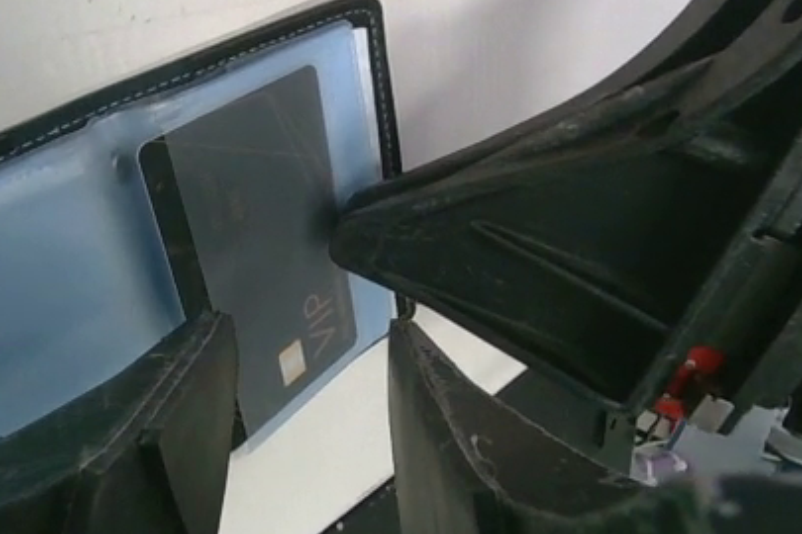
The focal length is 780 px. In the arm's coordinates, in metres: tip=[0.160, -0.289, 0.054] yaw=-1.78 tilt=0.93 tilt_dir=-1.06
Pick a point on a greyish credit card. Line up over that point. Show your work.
Greyish credit card: at (240, 190)
Going straight down, the gripper lands at: (189, 273)
Error right in the image ≈ 0.015 m
Error up in the image ≈ 0.016 m
Image right, in the arm's axes = (cos(yaw), sin(yaw)) = (cos(-1.78), sin(-1.78)) = (-0.208, -0.978)
Image up, in the arm's axes = (-sin(yaw), cos(yaw)) = (0.978, -0.208)
Move = error right × image right + error up × image up = 0.015 × (-0.208, -0.978) + 0.016 × (0.978, -0.208) = (0.013, -0.018) m
Goal = tip + move = (0.160, -0.289) + (0.013, -0.018) = (0.173, -0.307) m
Length of the move = √(0.013² + (-0.018)²) = 0.022 m
Already lined up (within 0.02 m)? 0.022 ≥ 0.02, so no
